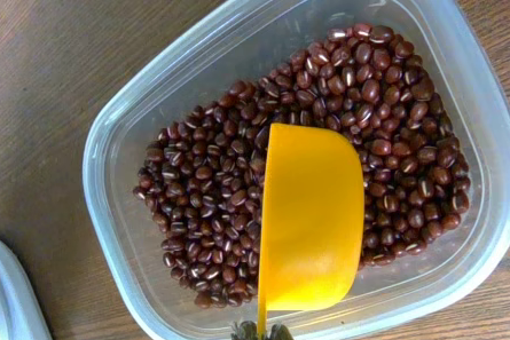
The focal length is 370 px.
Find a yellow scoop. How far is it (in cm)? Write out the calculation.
Location: (313, 179)
Edge pixels: (308, 309), (317, 128)
Size in the image = sqrt((317 - 308)**2 + (309 - 128)**2) = 181 px
True size ~ 5.6 cm
Depth = focal length * true size / size in the image = 370 * 5.6 / 181 = 11.4 cm
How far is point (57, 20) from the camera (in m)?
0.270
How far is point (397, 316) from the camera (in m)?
0.113
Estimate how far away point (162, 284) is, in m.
0.174
